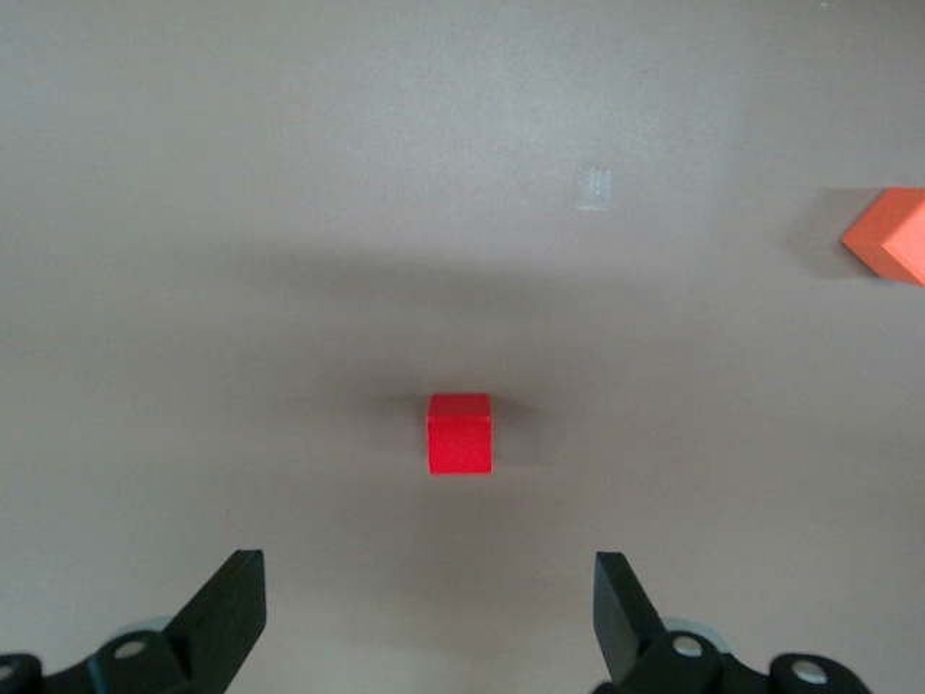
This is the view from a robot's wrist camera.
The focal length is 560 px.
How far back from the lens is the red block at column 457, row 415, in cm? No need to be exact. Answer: 43 centimetres
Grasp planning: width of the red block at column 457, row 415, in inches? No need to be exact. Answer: 2 inches
